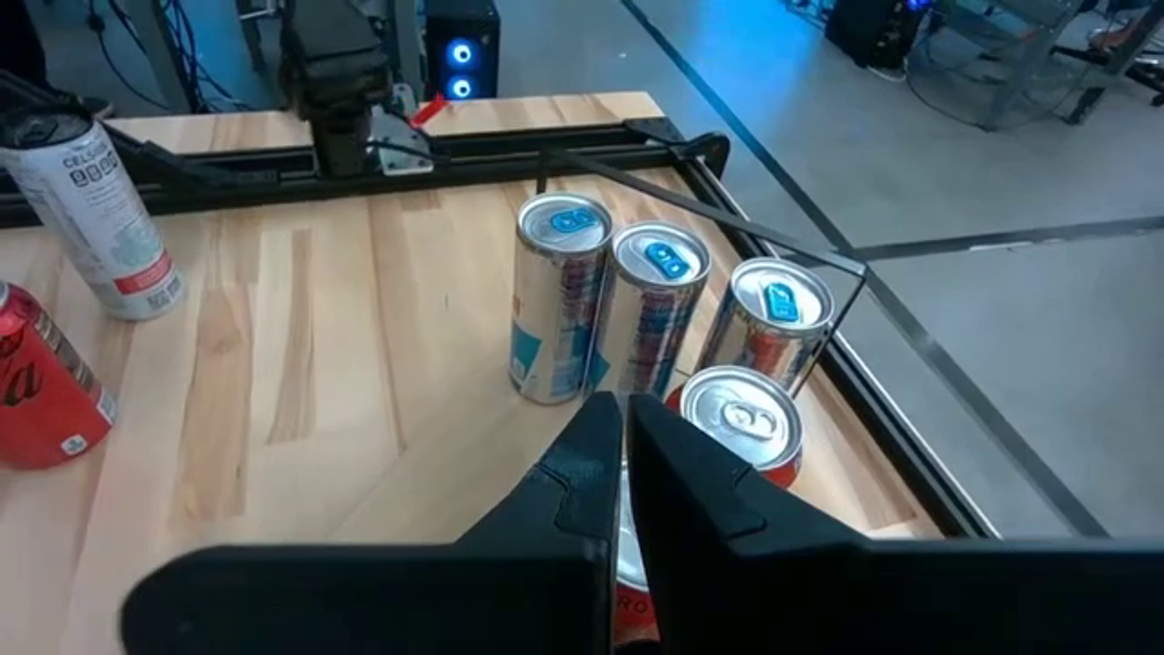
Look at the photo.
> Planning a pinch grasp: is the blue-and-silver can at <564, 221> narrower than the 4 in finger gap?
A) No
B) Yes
B)
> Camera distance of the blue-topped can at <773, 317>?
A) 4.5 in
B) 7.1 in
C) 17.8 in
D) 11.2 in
D)
